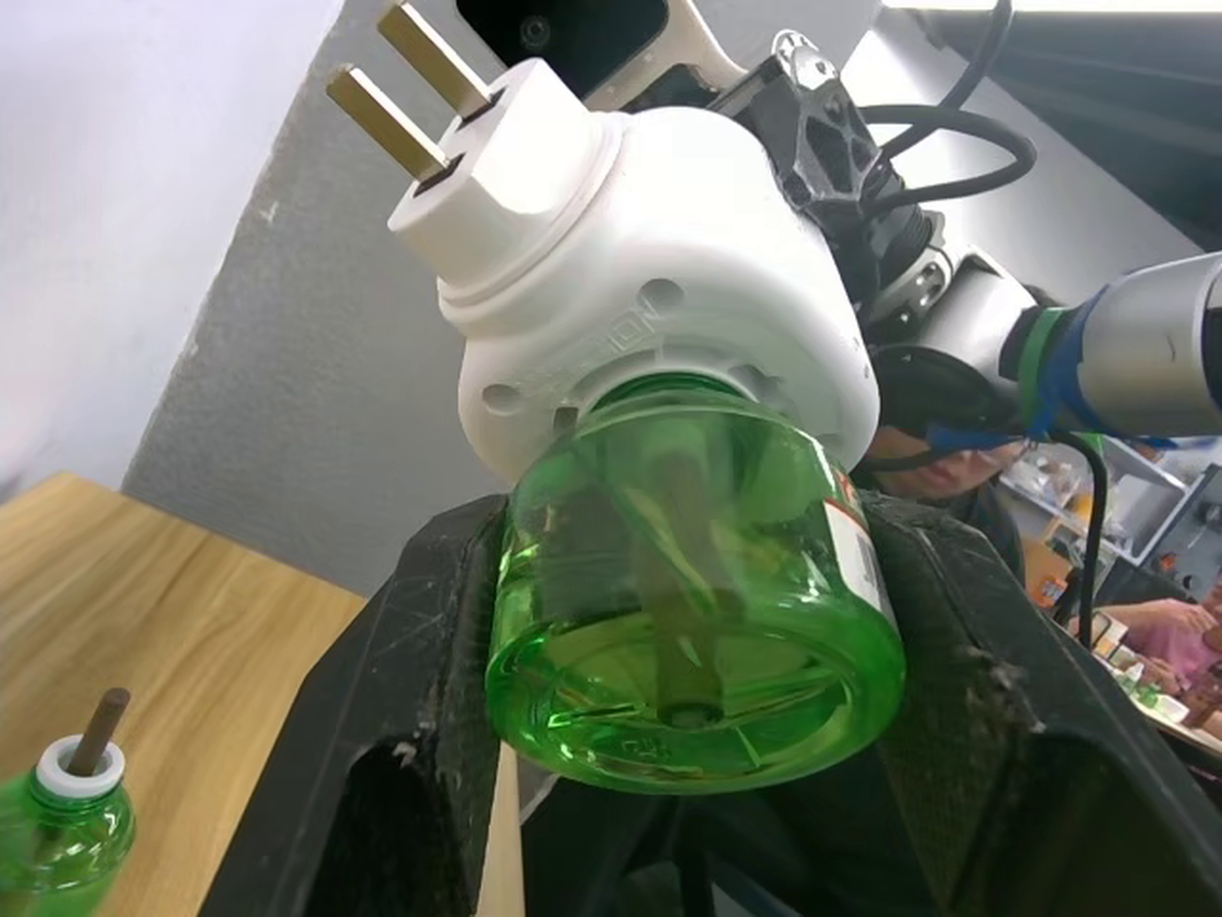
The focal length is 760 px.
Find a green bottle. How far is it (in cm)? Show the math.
Position in the image: (697, 640)
Edges: (499, 583), (881, 583)
Size in pixels = 881 - 499 = 382 px
Real size ~ 3.6 cm
Distance from the camera = focal length * real size / size in pixels = 760 * 3.6 / 382 = 7.2 cm
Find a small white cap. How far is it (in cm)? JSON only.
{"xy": [52, 774], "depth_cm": 20.2}
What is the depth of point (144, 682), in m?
0.334
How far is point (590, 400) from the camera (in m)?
0.101
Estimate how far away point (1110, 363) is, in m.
0.258
